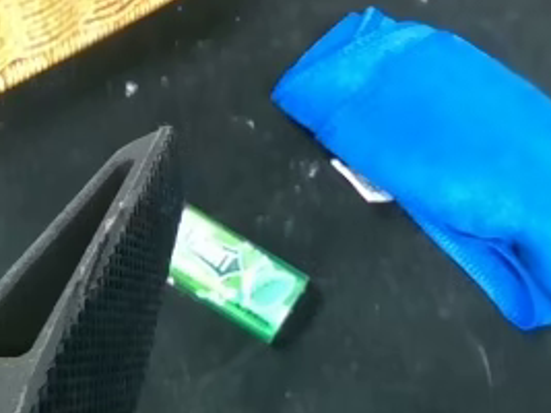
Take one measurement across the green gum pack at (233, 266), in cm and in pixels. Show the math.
Physical span: about 2.9 cm
Opposite edges: (210, 305), (249, 242)
Span in pixels = sqrt((249 - 210)^2 + (305 - 242)^2) = 74 px
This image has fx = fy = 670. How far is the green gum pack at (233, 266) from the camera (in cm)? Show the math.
Distance from the camera = focal length * physical span / span in pixels = 670 * 2.9 / 74 = 26.3 cm
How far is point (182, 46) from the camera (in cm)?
32.2
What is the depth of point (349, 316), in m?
0.288
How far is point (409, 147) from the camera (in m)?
0.284
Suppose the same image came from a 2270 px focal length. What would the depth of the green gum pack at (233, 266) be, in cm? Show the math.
Distance from the camera = focal length * physical span / span in pixels = 2270 * 2.9 / 74 = 89.0 cm
